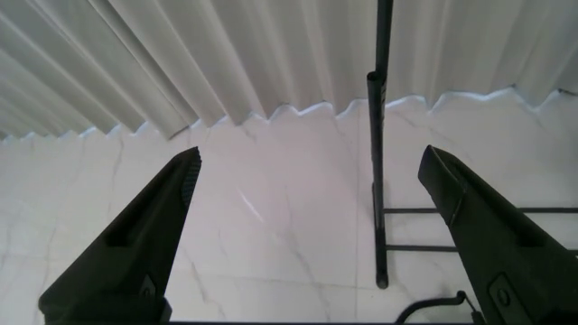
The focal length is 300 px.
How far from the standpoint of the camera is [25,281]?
1.36 meters

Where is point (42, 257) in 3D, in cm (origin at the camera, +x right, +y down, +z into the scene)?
(-118.6, 45.5, 141.7)

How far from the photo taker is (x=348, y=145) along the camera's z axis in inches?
52.98

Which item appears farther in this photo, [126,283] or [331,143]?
[331,143]

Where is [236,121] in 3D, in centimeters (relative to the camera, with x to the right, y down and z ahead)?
(-26.4, -22.3, 154.0)

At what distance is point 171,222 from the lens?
0.18 m

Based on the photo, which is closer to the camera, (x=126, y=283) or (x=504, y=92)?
(x=126, y=283)

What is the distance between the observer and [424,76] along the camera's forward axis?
4.126ft

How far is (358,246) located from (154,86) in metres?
1.17

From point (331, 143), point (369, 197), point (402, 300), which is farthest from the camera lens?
point (331, 143)

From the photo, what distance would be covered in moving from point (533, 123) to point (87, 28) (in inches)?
71.85

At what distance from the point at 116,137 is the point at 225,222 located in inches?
38.79

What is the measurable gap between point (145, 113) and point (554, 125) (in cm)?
181.4

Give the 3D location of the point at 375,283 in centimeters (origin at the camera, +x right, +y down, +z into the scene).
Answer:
(30.4, 41.3, 101.0)

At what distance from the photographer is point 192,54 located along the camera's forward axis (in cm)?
120.5

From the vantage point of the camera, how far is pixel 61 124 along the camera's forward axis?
1841 mm

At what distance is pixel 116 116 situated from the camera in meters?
1.63

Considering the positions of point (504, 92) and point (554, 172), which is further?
point (504, 92)

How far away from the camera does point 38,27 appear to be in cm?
121.2

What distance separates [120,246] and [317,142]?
1.27 meters

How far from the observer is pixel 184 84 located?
4.491ft

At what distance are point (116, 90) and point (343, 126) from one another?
1.15 meters

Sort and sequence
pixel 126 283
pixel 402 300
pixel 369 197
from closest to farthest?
pixel 126 283, pixel 402 300, pixel 369 197
